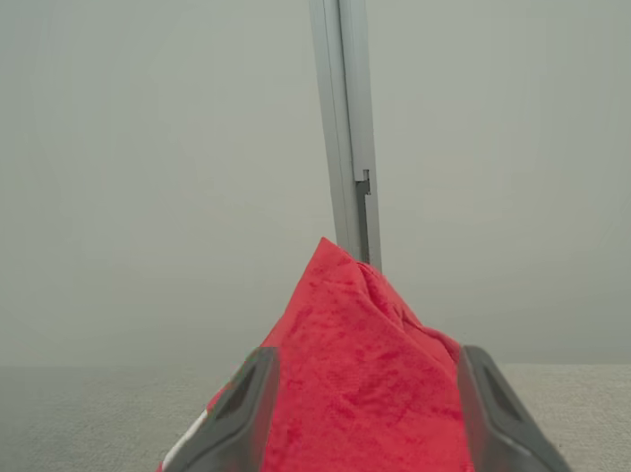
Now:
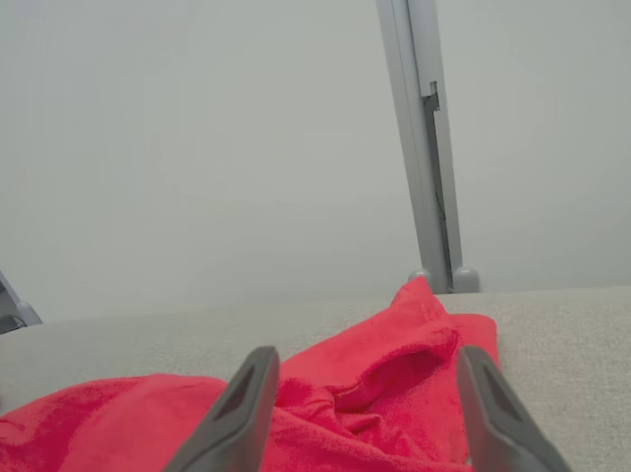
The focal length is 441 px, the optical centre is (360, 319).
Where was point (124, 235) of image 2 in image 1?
[34, 280]
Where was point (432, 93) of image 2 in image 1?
[364, 179]
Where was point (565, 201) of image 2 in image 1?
[476, 282]
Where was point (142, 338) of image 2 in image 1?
[50, 393]
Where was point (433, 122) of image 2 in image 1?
[364, 204]
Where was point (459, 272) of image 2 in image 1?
hidden
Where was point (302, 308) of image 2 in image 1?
[229, 369]
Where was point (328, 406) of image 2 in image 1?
hidden
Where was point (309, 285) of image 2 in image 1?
[232, 344]
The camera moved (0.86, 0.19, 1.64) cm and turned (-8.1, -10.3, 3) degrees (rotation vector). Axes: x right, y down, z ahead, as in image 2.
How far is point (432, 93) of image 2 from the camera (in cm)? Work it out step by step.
Same point in image 1: (364, 179)
Lens distortion: small
Without the rotation = (364, 179) rotated by (8.1, 10.3, -3) degrees = (437, 101)
Shift in y = 101 - 93 = 8 px, too small to triangulate
Depth by eye: about 56.0 cm
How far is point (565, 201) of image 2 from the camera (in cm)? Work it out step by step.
Same point in image 1: (476, 282)
Lens distortion: small
Without the rotation = (476, 282) rotated by (8.1, 10.3, -3) degrees = (566, 204)
Shift in y = 204 - 201 = 3 px, too small to triangulate
Depth by eye: about 58.1 cm
